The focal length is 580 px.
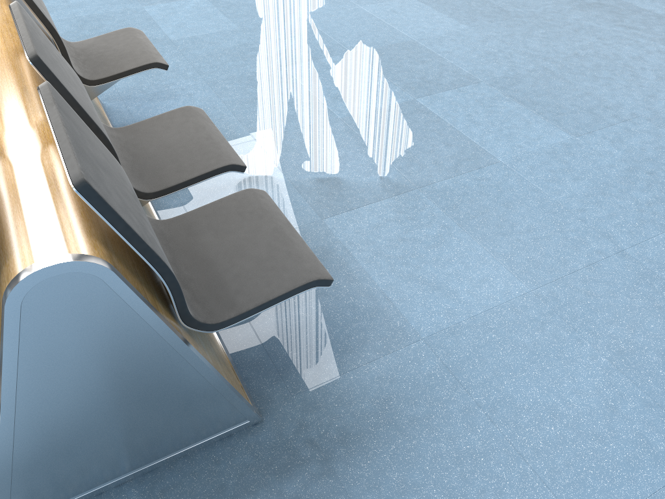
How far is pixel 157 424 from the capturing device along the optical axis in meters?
1.50

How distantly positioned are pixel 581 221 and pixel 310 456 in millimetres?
1566

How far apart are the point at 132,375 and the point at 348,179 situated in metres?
1.56

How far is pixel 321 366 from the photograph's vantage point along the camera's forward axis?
6.14 ft

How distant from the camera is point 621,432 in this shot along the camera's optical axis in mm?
1701

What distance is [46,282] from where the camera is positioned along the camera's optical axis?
1.09 m

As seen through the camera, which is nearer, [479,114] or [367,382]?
[367,382]

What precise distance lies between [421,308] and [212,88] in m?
2.02

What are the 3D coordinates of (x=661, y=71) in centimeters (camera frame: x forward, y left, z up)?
(361, -206, 112)

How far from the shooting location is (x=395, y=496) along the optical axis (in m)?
1.55

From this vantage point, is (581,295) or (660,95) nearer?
(581,295)

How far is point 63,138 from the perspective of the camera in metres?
1.20

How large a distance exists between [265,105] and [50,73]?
1026mm

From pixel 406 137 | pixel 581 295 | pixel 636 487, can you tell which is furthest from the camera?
pixel 406 137

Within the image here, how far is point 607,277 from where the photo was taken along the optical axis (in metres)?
2.20

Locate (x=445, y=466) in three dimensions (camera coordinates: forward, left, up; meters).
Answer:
(1.62, -0.32, -0.61)

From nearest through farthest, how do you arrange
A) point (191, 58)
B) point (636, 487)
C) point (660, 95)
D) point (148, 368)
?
1. point (148, 368)
2. point (636, 487)
3. point (660, 95)
4. point (191, 58)

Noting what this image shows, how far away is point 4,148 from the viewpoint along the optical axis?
1377mm

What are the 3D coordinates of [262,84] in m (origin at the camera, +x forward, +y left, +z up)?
(2.40, 0.29, 0.68)

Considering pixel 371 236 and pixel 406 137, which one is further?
pixel 406 137

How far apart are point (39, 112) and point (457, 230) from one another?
1.59 meters

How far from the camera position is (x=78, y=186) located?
1092 millimetres

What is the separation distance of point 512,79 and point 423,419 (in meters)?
2.49
